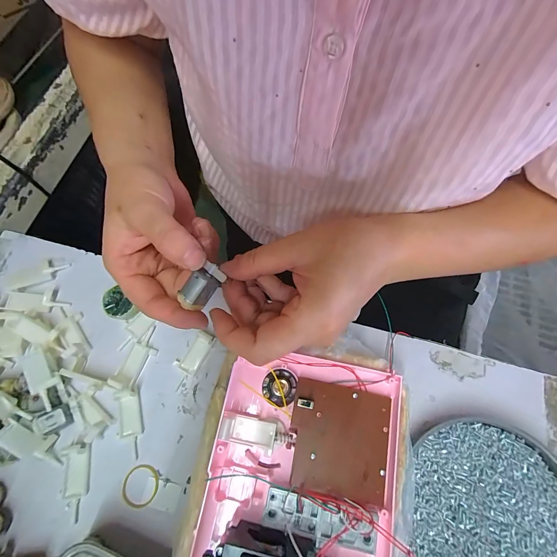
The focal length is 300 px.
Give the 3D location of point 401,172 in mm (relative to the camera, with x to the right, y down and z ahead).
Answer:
(83, -72, 201)

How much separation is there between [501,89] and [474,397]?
237mm

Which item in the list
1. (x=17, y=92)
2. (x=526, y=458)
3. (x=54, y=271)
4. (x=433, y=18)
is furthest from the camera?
(x=17, y=92)

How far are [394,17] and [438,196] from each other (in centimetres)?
10.2

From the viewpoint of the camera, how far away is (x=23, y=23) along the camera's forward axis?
439 millimetres

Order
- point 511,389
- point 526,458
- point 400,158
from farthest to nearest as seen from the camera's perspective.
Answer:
1. point 511,389
2. point 526,458
3. point 400,158

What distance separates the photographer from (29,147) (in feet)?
1.194

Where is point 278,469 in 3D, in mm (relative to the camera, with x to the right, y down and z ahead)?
(0, 146, 226)

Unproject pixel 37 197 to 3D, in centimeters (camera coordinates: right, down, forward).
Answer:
(-30.6, -10.3, 37.7)

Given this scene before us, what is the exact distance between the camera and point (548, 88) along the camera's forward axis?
0.143 meters

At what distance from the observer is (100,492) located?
0.247m

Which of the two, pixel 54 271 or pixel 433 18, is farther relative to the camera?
pixel 54 271

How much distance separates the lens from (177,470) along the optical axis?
0.822 ft

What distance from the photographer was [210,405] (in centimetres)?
22.9

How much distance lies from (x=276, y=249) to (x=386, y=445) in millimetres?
168

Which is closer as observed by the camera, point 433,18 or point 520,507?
point 433,18

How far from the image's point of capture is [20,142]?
36.8 centimetres

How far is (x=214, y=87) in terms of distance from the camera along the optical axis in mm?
184

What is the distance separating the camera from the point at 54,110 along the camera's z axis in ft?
1.265

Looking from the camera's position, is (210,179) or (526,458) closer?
(526,458)

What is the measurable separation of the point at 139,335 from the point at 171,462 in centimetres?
11.7

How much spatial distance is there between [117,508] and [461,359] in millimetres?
324

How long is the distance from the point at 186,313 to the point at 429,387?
0.222 metres
